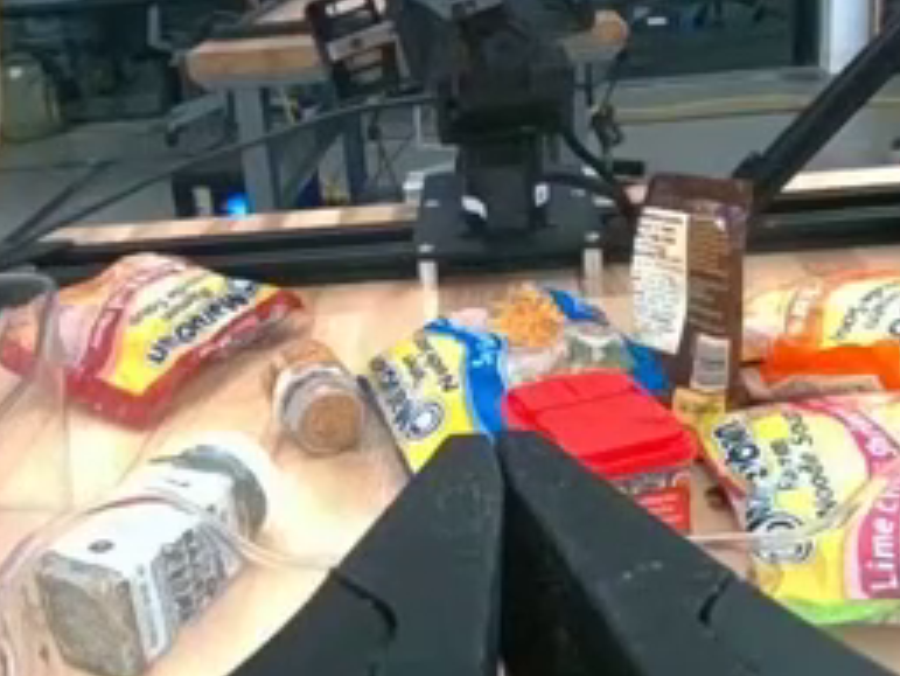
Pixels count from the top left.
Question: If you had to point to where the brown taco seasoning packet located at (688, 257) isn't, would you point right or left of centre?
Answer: left

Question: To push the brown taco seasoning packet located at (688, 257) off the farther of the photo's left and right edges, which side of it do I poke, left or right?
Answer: right

